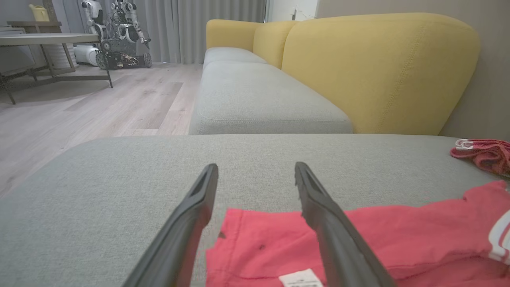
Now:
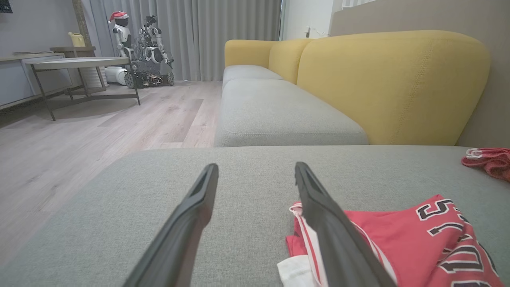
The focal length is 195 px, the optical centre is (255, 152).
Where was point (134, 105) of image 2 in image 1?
[106, 87]
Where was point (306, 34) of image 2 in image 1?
[292, 16]
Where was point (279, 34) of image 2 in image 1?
[264, 16]
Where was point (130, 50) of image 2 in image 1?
[101, 27]
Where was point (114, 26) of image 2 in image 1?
[84, 0]
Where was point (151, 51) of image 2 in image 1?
[125, 28]
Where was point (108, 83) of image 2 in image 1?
[78, 63]
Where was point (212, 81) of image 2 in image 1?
[194, 63]
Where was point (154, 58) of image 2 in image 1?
[129, 37]
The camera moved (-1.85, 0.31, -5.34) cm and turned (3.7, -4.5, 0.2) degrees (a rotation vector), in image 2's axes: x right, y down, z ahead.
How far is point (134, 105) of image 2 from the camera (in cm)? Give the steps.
Same point in image 1: (106, 87)
Lens distortion: small
Corrected for the turn = (106, 87) rotated by (-3.7, 4.5, -0.2) degrees = (131, 104)
Shift in x = 131 - 134 = -3 px, too small to triangulate
Depth by eye ~ 204.4 cm
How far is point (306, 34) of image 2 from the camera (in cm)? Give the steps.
Same point in image 1: (292, 16)
Lens distortion: small
Corrected for the turn = (292, 16) rotated by (-3.7, 4.5, -0.2) degrees = (306, 32)
Shift in y = 32 - 34 = -2 px, too small to triangulate
Depth by eye ~ 217.1 cm
